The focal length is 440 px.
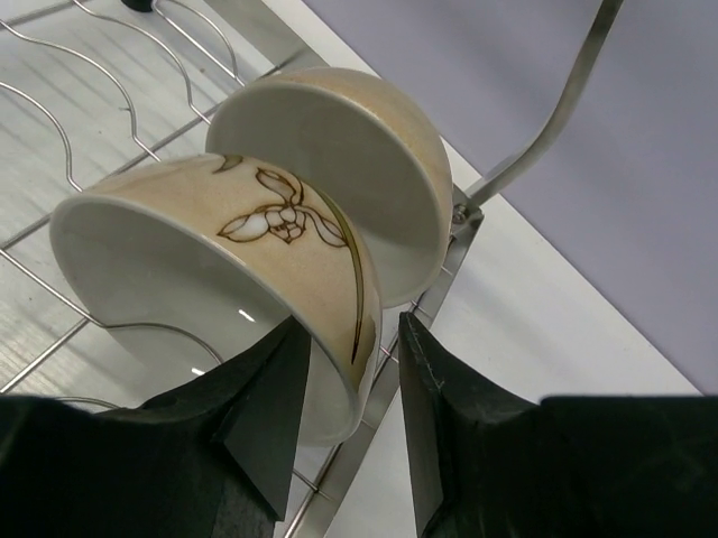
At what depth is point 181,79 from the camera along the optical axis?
0.291 m

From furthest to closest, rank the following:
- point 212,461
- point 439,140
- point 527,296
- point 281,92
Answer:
point 527,296
point 439,140
point 281,92
point 212,461

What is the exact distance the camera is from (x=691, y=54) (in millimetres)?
299

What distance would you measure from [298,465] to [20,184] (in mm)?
204

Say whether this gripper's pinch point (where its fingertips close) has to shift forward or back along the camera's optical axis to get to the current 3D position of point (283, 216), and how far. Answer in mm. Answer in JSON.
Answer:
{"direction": "back", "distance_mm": 25}

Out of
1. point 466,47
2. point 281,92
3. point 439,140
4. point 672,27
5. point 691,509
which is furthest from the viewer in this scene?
point 466,47

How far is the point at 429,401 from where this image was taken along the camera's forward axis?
77 mm

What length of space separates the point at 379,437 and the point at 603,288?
0.315m

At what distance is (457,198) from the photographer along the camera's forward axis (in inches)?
11.28

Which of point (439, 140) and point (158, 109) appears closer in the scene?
point (439, 140)

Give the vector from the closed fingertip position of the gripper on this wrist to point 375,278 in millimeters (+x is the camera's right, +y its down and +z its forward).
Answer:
(8, -14, 3)

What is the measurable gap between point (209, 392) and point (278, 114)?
130mm

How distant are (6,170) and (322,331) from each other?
0.210 meters

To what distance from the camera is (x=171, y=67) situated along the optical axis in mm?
292

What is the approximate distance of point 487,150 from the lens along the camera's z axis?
0.411 m

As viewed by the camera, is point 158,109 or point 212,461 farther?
point 158,109

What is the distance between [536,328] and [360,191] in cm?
24.7

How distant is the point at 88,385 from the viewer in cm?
20.3

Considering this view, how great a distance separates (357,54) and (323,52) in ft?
0.122

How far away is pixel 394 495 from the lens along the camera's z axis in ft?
0.851

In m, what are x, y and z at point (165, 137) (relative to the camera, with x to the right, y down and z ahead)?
(-0.125, -0.080, 0.269)

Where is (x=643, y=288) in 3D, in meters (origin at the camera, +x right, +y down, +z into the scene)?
(0.275, 0.022, 0.436)

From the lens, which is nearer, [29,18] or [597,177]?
[29,18]

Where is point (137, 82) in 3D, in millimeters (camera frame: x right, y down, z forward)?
(-145, -116, 274)

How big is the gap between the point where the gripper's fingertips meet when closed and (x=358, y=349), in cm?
2.2

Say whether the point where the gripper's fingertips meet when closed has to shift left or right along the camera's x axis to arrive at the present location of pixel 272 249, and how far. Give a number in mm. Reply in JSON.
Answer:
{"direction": "left", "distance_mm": 20}

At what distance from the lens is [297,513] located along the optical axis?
22.2cm
